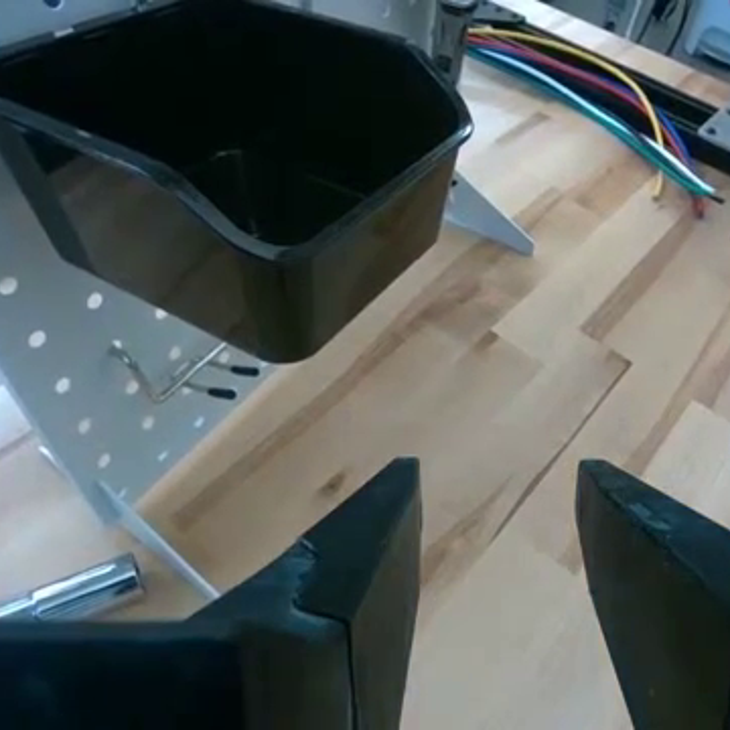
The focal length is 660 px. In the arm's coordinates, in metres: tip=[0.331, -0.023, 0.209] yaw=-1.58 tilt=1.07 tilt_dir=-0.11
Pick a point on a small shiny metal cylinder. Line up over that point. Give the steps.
Small shiny metal cylinder: at (104, 587)
Where the gripper would land: below the image
Error right in the image ≈ -0.123 m
Error up in the image ≈ 0.059 m
Image right, in the arm's axes = (cos(yaw), sin(yaw)) = (cos(-1.58), sin(-1.58)) = (-0.009, -1.000)
Image up, in the arm's axes = (-sin(yaw), cos(yaw)) = (1.000, -0.009)
Move = error right · image right + error up · image up = -0.123 · (-0.009, -1.000) + 0.059 · (1.000, -0.009) = (0.060, 0.122) m
Target = tip + move = (0.331, -0.023) + (0.060, 0.122) = (0.391, 0.099) m
Distance to move = √(0.060² + 0.122²) = 0.136 m
Lined up before moving (within 0.02 m)? 0.136 ≥ 0.02, so no
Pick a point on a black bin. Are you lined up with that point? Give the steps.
Black bin: at (262, 124)
Where the gripper would land: below the image
Error right in the image ≈ -0.069 m
Error up in the image ≈ 0.165 m
Image right, in the arm's axes = (cos(yaw), sin(yaw)) = (cos(-1.58), sin(-1.58)) = (-0.009, -1.000)
Image up, in the arm's axes = (-sin(yaw), cos(yaw)) = (1.000, -0.009)
Move = error right · image right + error up · image up = -0.069 · (-0.009, -1.000) + 0.165 · (1.000, -0.009) = (0.166, 0.068) m
Target = tip + move = (0.331, -0.023) + (0.166, 0.068) = (0.497, 0.045) m
Distance to move = √(0.166² + 0.068²) = 0.179 m
Lined up (within 0.02 m)? 0.179 ≥ 0.02, so no
